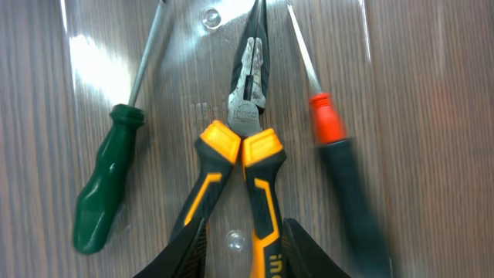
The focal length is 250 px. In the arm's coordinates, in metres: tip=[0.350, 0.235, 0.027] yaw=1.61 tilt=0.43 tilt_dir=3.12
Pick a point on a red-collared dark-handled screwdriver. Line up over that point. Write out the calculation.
Red-collared dark-handled screwdriver: pixel (339, 177)
Spot straight below the gripper: (242, 203)
Error right in the picture: about 0.049 m
Error up in the picture: about 0.015 m
Picture right, in the arm's axes = (cos(yaw), sin(yaw)) = (cos(1.61), sin(1.61)) = (-0.039, 0.999)
Picture up, in the arm's axes = (-sin(yaw), cos(yaw)) = (-0.999, -0.039)
Move = error right * picture right + error up * picture up = 0.049 * (-0.039, 0.999) + 0.015 * (-0.999, -0.039) = (-0.017, 0.048) m
Target = tip + move = (0.350, 0.235) + (-0.017, 0.048) = (0.333, 0.283) m
Distance to move = sqrt((-0.017)^2 + 0.048^2) = 0.051 m
Lined up before the move (within 0.02 m)? 0.051 >= 0.02, so no
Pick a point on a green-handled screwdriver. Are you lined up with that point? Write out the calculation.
Green-handled screwdriver: pixel (104, 208)
Spot straight below the gripper: (242, 203)
Error right in the picture: about -0.068 m
Error up in the picture: about 0.000 m
Picture right, in the arm's axes = (cos(yaw), sin(yaw)) = (cos(1.61), sin(1.61)) = (-0.039, 0.999)
Picture up, in the arm's axes = (-sin(yaw), cos(yaw)) = (-0.999, -0.039)
Move = error right * picture right + error up * picture up = -0.068 * (-0.039, 0.999) + 0.000 * (-0.999, -0.039) = (0.003, -0.068) m
Target = tip + move = (0.350, 0.235) + (0.003, -0.068) = (0.353, 0.167) m
Distance to move = sqrt(0.003^2 + (-0.068)^2) = 0.068 m
Lined up (within 0.02 m)? 0.068 >= 0.02, so no
